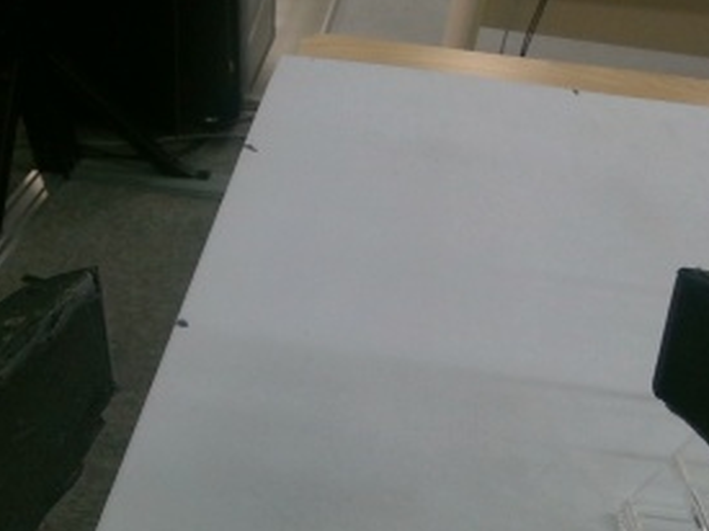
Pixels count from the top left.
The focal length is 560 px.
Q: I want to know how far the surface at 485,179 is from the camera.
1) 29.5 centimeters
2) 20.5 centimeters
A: 1
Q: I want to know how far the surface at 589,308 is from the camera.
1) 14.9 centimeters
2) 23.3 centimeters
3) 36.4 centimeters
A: 2
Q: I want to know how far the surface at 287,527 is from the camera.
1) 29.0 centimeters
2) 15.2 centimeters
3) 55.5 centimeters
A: 2
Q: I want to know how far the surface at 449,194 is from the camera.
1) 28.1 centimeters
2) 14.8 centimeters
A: 1
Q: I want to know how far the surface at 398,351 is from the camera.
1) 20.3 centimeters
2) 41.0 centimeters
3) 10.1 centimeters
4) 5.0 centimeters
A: 1
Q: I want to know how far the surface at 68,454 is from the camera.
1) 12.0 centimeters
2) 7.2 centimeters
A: 2
